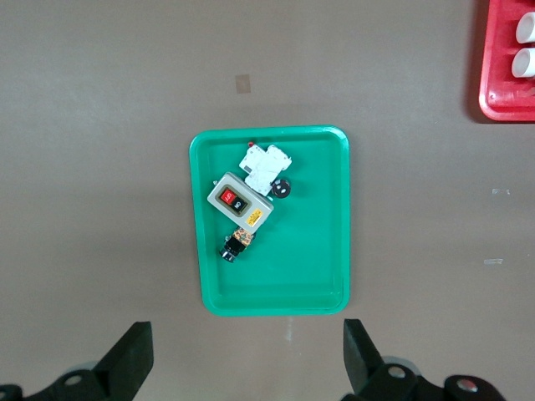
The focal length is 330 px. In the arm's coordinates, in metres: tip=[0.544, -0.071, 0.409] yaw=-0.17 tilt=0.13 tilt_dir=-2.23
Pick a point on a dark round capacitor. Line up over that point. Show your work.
Dark round capacitor: at (281, 190)
Spot straight below the gripper: (277, 196)
Gap right in the image ~ 0.006 m
Gap up in the image ~ 0.009 m
Image right, in the arm's axes = (cos(yaw), sin(yaw)) = (cos(-0.17), sin(-0.17)) = (0.986, -0.169)
Image up, in the arm's axes = (-sin(yaw), cos(yaw)) = (0.169, 0.986)
Move = gap right * image right + gap up * image up = 0.006 * (0.986, -0.169) + 0.009 * (0.169, 0.986) = (0.007, 0.008) m
New position = tip + move = (0.544, -0.071) + (0.007, 0.008) = (0.551, -0.063) m
Distance to move = sqrt(0.007**2 + 0.008**2) = 0.011 m
Lined up before moving (within 0.02 m)? 0.011 < 0.02, so yes
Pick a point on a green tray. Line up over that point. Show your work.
Green tray: at (292, 271)
Spot straight below the gripper: (277, 196)
Gap right in the image ~ 0.024 m
Gap up in the image ~ -0.150 m
Image right, in the arm's axes = (cos(yaw), sin(yaw)) = (cos(-0.17), sin(-0.17)) = (0.986, -0.169)
Image up, in the arm's axes = (-sin(yaw), cos(yaw)) = (0.169, 0.986)
Move = gap right * image right + gap up * image up = 0.024 * (0.986, -0.169) + (-0.150) * (0.169, 0.986) = (-0.002, -0.152) m
New position = tip + move = (0.544, -0.071) + (-0.002, -0.152) = (0.542, -0.223) m
Distance to move = sqrt((-0.002)**2 + (-0.152)**2) = 0.152 m
Lined up before moving (within 0.02 m)? 0.152 >= 0.02, so no
